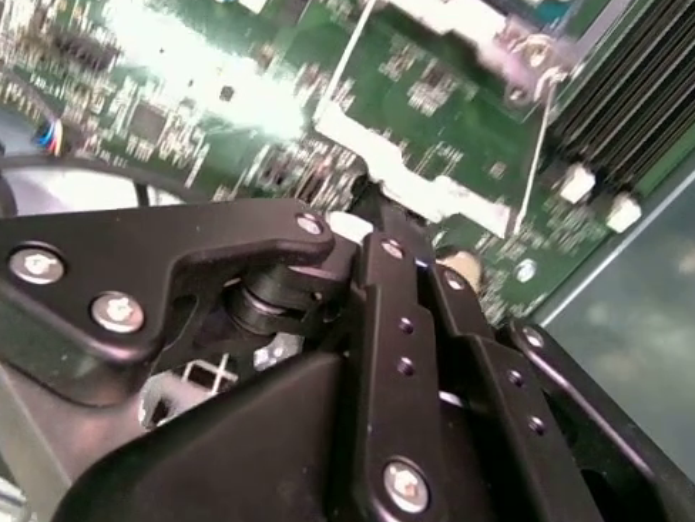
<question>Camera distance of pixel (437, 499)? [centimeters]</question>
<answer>about 6.6 centimeters</answer>
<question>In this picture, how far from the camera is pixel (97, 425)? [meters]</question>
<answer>about 0.070 meters</answer>
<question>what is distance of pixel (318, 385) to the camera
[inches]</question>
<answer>about 3.4 inches</answer>
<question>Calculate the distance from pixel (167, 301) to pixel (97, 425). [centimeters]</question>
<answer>about 1.8 centimeters</answer>
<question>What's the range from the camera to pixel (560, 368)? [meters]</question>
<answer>about 0.117 meters</answer>
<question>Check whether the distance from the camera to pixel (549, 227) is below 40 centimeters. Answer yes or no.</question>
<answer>yes</answer>
